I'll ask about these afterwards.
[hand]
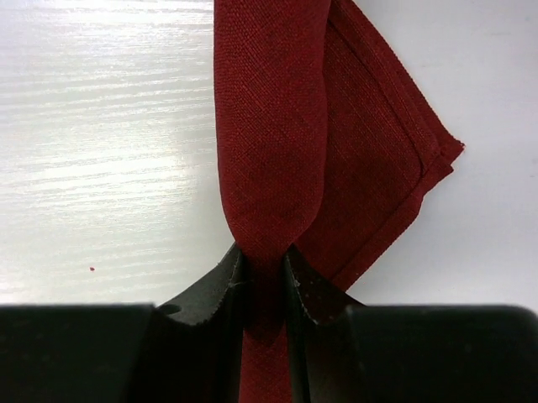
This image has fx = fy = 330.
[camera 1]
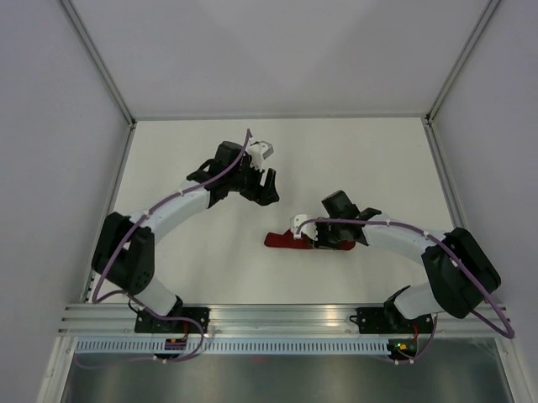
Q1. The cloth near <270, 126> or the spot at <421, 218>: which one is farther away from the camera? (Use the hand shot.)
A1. The spot at <421, 218>.

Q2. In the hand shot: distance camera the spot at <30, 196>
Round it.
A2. 14 centimeters.

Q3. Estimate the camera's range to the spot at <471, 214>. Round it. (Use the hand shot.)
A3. 17 centimeters.

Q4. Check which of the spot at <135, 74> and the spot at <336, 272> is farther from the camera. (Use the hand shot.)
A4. The spot at <336, 272>.

